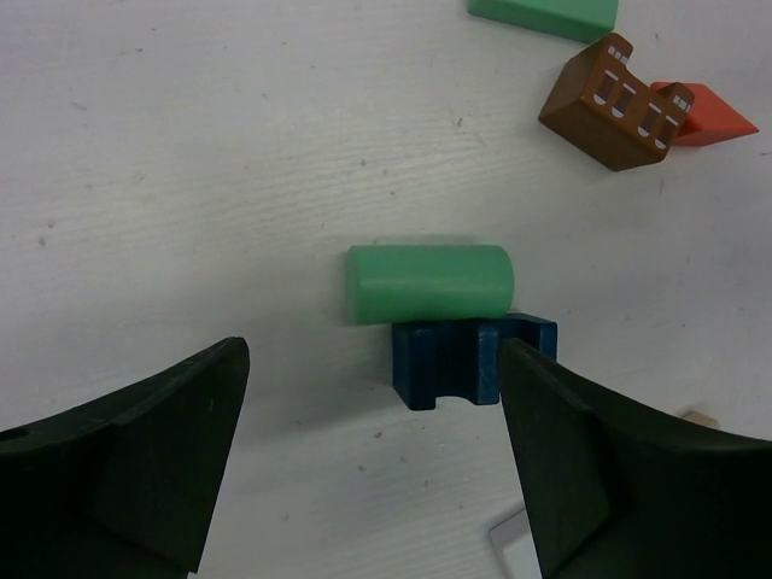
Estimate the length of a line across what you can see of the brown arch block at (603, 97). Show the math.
Physical size ~ 5.4 cm
Edge pixels: (564, 66), (670, 149)
Size in pixels = sqrt((670 - 564)**2 + (149 - 66)**2) = 135 px
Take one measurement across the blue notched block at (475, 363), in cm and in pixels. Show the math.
Physical size ~ 3.2 cm
Edge pixels: (471, 319), (479, 404)
Size in pixels = sqrt((479 - 471)**2 + (404 - 319)**2) = 85 px
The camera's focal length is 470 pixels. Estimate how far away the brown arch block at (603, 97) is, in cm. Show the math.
Depth = focal length * physical size / size in pixels = 470 * 5.4 / 135 = 18.8 cm
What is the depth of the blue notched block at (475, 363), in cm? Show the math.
Depth = focal length * physical size / size in pixels = 470 * 3.2 / 85 = 17.7 cm
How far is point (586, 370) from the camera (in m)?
0.223
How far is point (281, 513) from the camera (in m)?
0.190
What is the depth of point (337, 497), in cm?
19.5
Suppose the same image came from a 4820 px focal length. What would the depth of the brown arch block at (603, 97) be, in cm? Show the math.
Depth = focal length * physical size / size in pixels = 4820 * 5.4 / 135 = 192.8 cm
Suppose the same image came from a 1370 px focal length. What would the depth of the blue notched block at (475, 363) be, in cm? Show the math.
Depth = focal length * physical size / size in pixels = 1370 * 3.2 / 85 = 51.6 cm
